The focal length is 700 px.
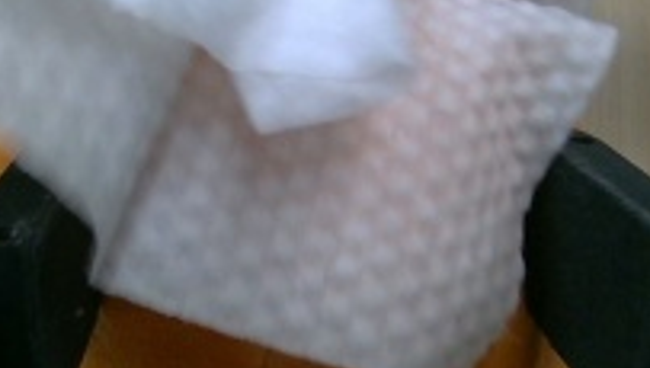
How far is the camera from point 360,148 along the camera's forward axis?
98 millimetres

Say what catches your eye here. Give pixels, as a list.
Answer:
- textured white wipe (273, 132)

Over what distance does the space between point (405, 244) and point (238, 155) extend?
0.026 m

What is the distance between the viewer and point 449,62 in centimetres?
9.9

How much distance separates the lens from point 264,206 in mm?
91

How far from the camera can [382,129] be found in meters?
0.098

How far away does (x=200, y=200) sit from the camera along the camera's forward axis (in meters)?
0.089

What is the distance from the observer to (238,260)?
0.089 meters

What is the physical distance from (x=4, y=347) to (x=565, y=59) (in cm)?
8.3

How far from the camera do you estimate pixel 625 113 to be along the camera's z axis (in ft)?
0.804

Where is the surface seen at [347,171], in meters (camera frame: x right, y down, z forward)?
(0.003, -0.002, 0.097)

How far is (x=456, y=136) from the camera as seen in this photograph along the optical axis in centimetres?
10.1

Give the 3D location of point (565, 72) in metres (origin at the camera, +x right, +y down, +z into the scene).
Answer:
(0.035, -0.017, 0.105)
